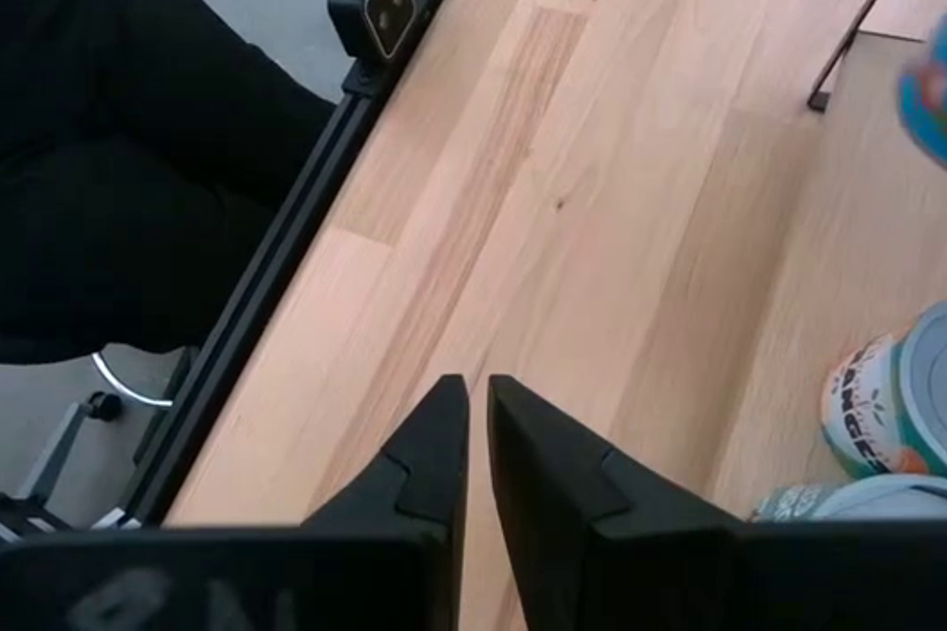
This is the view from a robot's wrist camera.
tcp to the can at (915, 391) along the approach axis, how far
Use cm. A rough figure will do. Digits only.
6
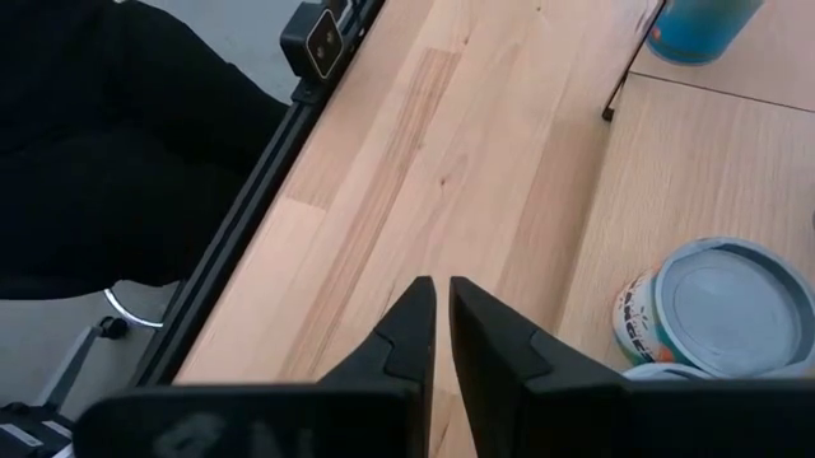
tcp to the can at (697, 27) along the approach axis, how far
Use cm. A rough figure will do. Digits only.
25
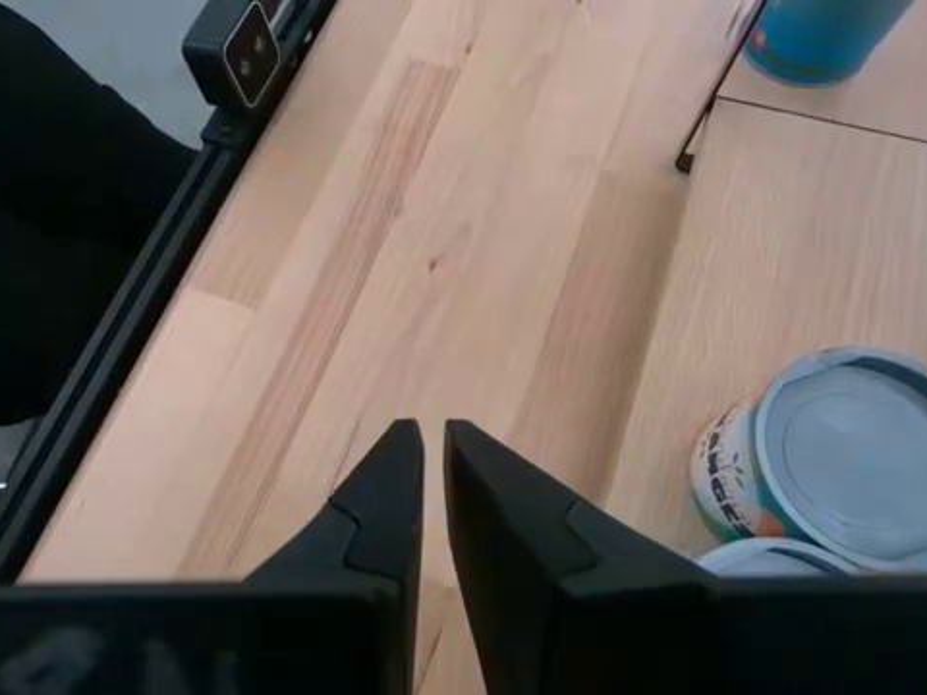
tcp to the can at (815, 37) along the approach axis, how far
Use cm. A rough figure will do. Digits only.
25
